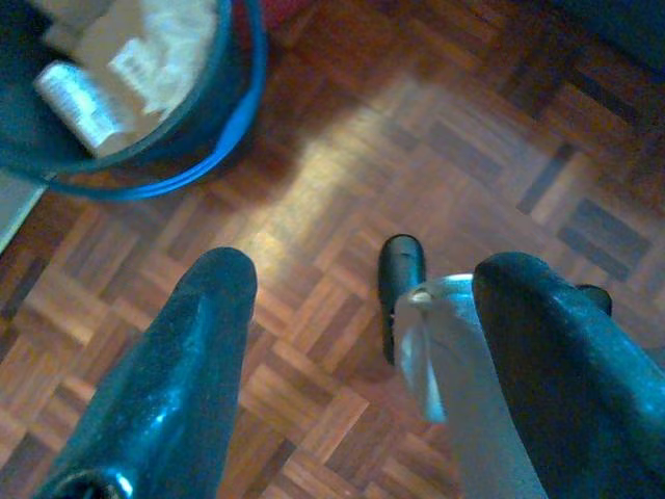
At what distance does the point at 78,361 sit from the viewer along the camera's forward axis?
0.663m

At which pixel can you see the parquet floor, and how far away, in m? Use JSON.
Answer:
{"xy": [447, 156], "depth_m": 0.625}

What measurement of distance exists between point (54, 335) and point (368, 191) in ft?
1.812

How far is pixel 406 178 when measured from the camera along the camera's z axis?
0.631m

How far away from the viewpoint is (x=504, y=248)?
2.035 feet

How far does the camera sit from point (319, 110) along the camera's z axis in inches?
25.20

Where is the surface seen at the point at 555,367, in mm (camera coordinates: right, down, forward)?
(37, 20, 68)

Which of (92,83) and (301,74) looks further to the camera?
(301,74)

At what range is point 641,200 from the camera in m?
0.605

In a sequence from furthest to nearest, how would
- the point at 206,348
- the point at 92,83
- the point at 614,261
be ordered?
the point at 614,261 → the point at 92,83 → the point at 206,348

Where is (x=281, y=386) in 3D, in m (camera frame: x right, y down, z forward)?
(-0.077, 0.212, 0.648)

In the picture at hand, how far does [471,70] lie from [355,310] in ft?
1.322

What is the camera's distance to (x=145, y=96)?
488 mm

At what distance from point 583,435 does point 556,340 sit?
0.014m

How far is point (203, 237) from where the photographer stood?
0.651 m

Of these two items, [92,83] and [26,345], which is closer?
[92,83]

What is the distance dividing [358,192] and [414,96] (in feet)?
0.553

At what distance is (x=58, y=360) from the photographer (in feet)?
2.189
